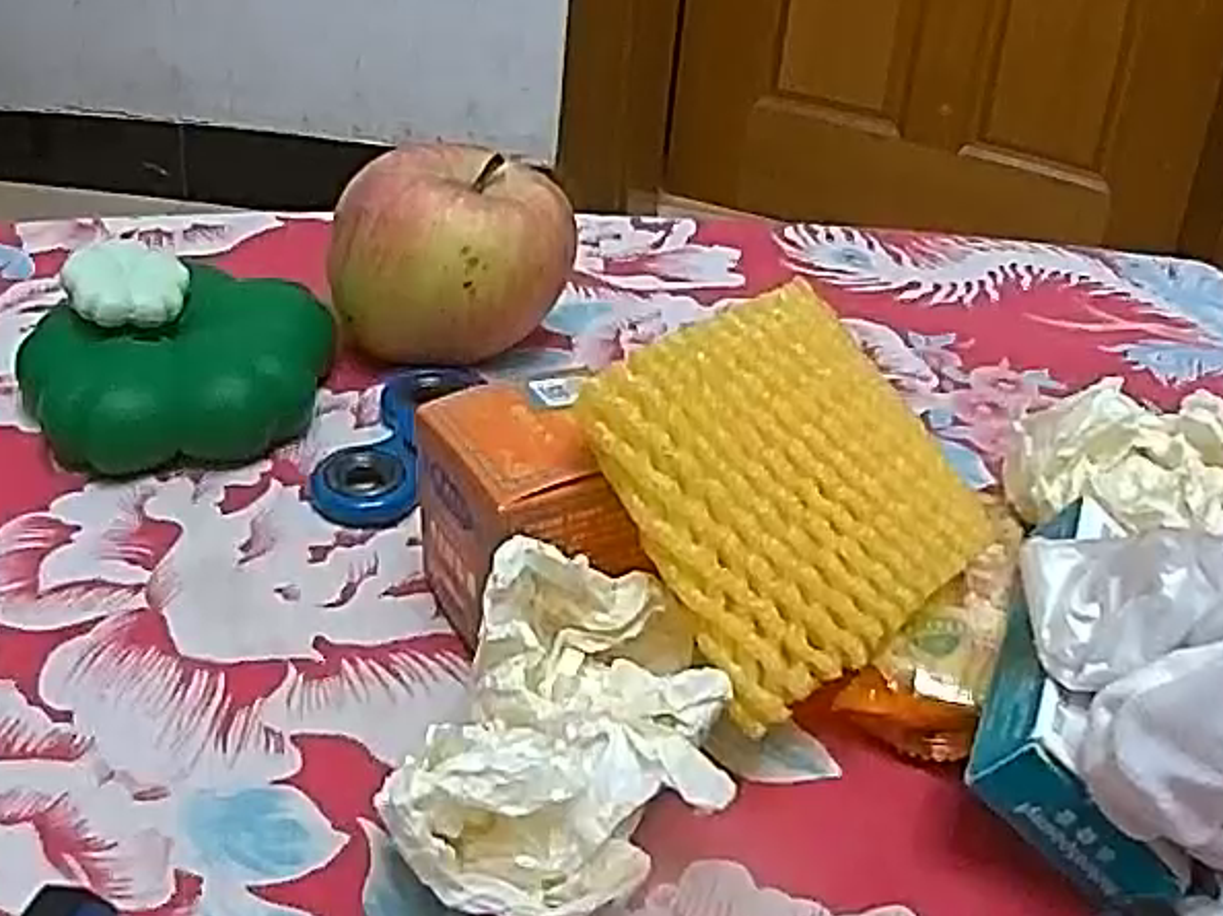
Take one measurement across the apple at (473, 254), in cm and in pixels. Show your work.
True size ~ 7.1 cm
Edges: (330, 254), (575, 254)
Size in pixels = 575 - 330 = 245 px
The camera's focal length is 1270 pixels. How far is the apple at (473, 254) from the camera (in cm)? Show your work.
Depth = focal length * true size / size in pixels = 1270 * 7.1 / 245 = 36.8 cm
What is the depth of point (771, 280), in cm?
45.6
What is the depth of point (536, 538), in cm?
25.5
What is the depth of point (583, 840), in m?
0.22
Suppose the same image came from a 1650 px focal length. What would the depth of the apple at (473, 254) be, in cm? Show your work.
Depth = focal length * true size / size in pixels = 1650 * 7.1 / 245 = 47.8 cm
